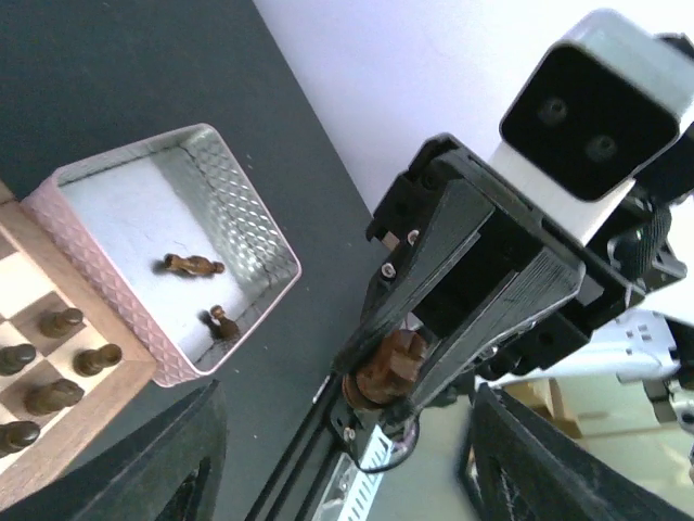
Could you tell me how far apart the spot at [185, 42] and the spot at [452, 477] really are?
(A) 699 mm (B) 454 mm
(A) 699 mm

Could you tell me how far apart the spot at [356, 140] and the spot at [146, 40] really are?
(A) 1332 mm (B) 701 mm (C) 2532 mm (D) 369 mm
(D) 369 mm

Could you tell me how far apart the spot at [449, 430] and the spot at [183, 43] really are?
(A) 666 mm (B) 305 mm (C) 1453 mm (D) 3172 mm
(A) 666 mm

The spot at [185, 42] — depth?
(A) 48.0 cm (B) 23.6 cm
(A) 48.0 cm

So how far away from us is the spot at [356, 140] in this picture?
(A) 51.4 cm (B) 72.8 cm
(B) 72.8 cm

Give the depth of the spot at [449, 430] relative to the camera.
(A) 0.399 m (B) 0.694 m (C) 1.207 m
(B) 0.694 m

